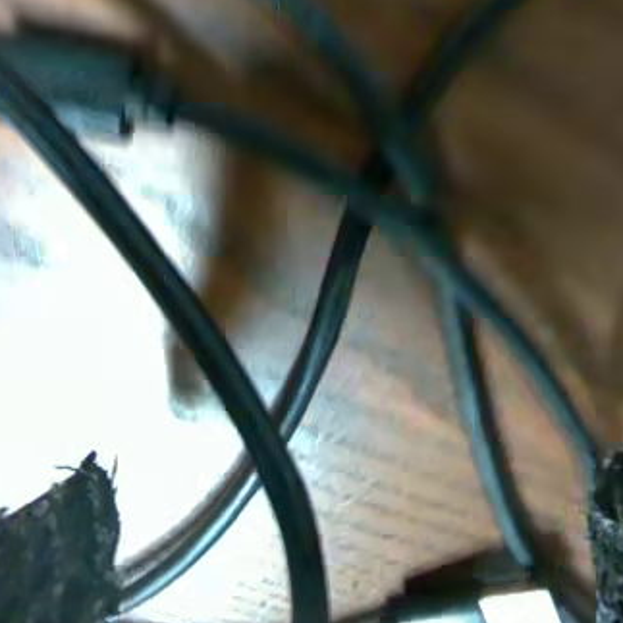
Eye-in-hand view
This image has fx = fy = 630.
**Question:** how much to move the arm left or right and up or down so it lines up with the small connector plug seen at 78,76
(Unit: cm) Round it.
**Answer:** left by 4 / up by 6

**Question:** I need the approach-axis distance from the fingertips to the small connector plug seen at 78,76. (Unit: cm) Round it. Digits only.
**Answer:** 2

